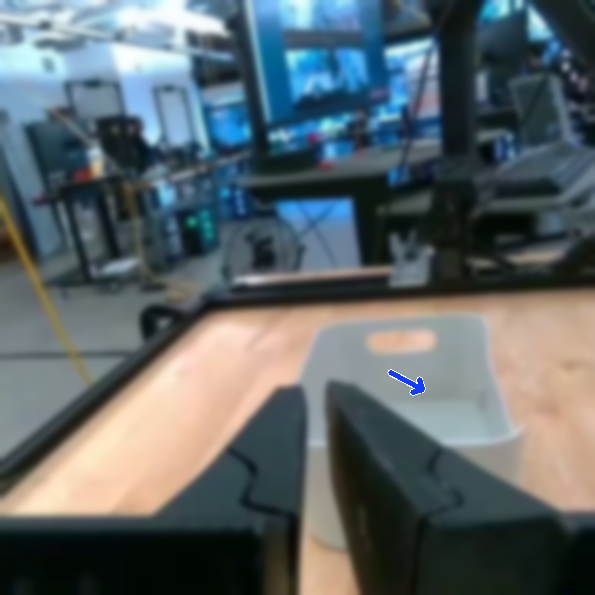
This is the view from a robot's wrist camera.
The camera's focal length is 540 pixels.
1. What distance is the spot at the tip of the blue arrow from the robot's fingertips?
Around 378 mm
